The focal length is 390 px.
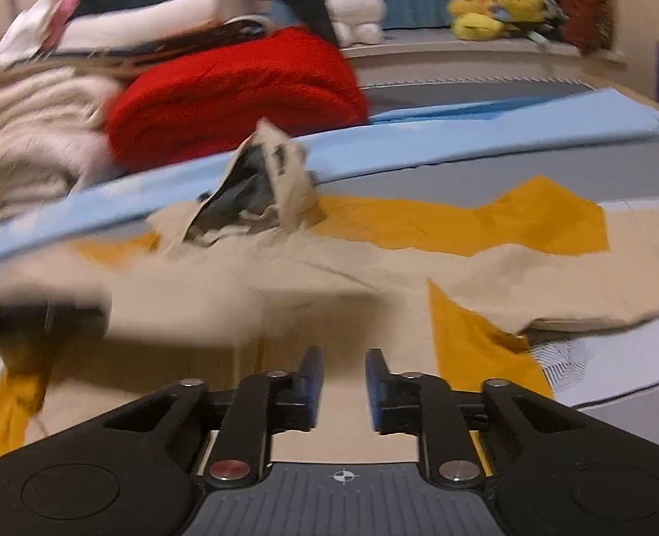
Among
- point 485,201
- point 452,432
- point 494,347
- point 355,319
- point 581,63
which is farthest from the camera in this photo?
point 581,63

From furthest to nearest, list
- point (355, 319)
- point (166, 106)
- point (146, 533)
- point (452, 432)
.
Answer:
point (166, 106) → point (355, 319) → point (452, 432) → point (146, 533)

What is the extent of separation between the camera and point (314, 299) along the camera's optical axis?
0.409m

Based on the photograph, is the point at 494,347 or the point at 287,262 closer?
the point at 494,347

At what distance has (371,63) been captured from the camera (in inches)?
44.21

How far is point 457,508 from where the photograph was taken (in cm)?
4.7

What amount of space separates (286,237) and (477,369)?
0.304 metres

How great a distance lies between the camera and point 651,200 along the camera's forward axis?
0.455 m

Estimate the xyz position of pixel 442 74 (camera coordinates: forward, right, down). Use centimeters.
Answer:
(111.9, 36.1, -63.1)

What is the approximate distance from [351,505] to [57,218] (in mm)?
955

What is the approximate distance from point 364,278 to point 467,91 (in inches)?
33.57

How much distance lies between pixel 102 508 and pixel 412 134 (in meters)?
0.763

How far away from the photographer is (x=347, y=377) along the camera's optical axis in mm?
321

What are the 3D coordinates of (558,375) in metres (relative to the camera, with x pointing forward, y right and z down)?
(0.282, 0.194, 0.093)

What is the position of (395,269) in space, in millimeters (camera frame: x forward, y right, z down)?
(421, 72, 2)

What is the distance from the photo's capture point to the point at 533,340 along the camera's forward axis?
31.8 cm

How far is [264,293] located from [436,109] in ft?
2.173

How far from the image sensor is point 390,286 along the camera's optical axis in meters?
0.402

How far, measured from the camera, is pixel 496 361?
0.298 metres

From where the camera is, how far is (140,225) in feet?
2.253

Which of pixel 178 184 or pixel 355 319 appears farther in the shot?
pixel 178 184

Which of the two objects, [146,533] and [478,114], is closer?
[146,533]

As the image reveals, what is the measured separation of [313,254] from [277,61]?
0.459m
